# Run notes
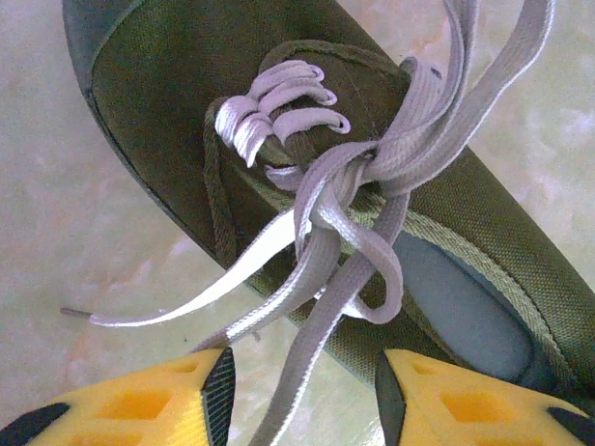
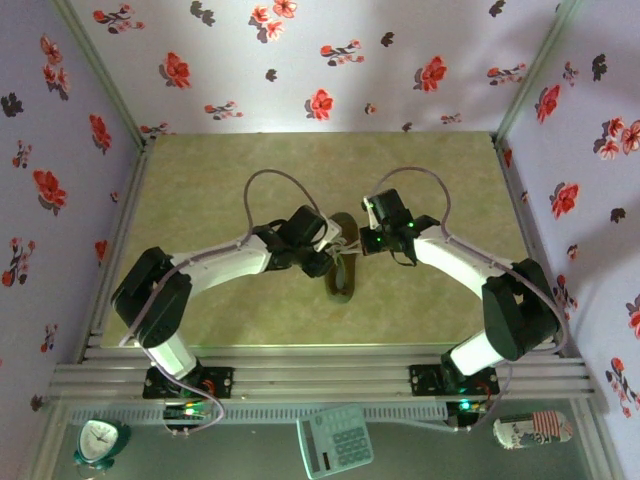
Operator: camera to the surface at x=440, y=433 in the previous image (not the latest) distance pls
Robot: I'd say 2.3 inches.
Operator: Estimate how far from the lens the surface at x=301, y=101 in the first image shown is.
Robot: Somewhere near 4.2 inches.
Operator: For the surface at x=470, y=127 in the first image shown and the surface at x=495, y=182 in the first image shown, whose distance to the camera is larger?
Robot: I'd go with the surface at x=495, y=182 in the first image shown.
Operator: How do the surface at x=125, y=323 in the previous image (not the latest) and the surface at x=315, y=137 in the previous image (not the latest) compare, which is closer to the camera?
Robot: The closer one is the surface at x=315, y=137 in the previous image (not the latest).
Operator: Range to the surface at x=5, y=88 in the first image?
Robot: Approximately 6.6 inches.
